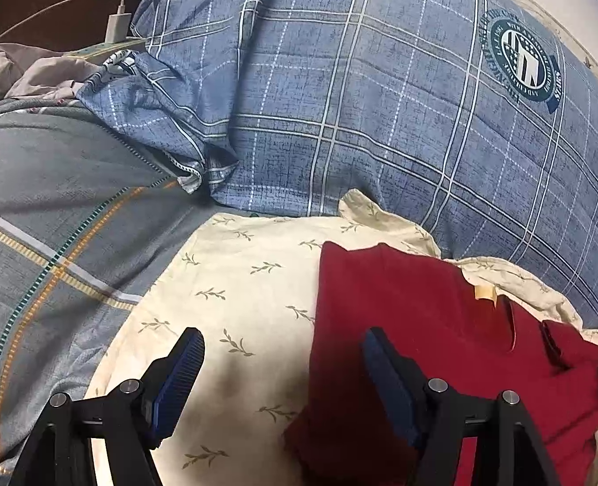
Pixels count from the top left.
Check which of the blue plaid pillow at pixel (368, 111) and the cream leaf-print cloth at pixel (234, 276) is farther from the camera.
The blue plaid pillow
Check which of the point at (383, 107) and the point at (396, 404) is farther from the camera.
The point at (383, 107)
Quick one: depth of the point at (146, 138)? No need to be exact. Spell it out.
Twenty-three centimetres
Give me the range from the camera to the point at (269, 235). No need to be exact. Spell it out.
Twenty-six centimetres
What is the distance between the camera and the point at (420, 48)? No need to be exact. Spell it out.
Twenty-five centimetres
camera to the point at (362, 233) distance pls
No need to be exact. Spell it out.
Twenty-eight centimetres
